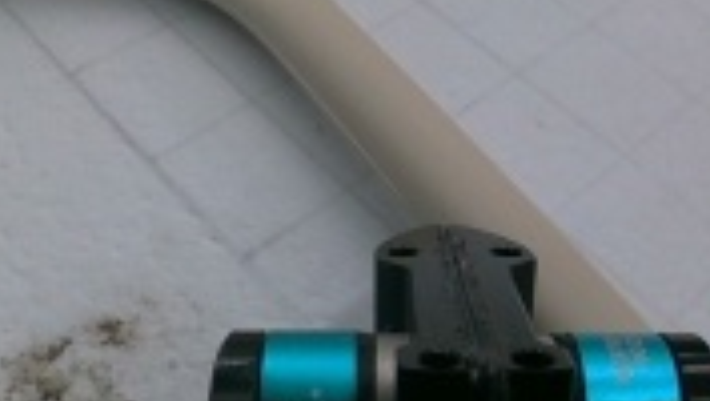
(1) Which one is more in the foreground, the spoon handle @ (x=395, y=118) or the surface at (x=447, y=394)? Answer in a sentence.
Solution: Between the spoon handle @ (x=395, y=118) and the surface at (x=447, y=394), the one closer to the camera is the surface at (x=447, y=394).
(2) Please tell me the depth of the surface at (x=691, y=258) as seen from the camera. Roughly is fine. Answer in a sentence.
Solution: In this image, the depth of the surface at (x=691, y=258) is roughly 0.13 m.
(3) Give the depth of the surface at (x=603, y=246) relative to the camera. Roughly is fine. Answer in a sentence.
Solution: The camera sees the surface at (x=603, y=246) at a depth of 0.13 m.
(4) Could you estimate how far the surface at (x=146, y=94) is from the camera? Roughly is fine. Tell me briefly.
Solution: The surface at (x=146, y=94) is at a depth of 0.15 m.
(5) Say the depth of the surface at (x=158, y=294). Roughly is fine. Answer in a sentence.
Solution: The surface at (x=158, y=294) appears at a camera distance of 0.12 m.
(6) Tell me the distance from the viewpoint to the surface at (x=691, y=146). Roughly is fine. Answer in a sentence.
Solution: The camera is separated from the surface at (x=691, y=146) by 0.14 m.
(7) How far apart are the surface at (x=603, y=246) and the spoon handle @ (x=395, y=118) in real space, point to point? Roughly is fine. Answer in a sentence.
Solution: The surface at (x=603, y=246) and the spoon handle @ (x=395, y=118) sit about 0.04 m from each other.
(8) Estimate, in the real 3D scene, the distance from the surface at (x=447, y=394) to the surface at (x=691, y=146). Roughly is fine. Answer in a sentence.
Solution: The distance separating the surface at (x=447, y=394) and the surface at (x=691, y=146) is roughly 0.09 m.
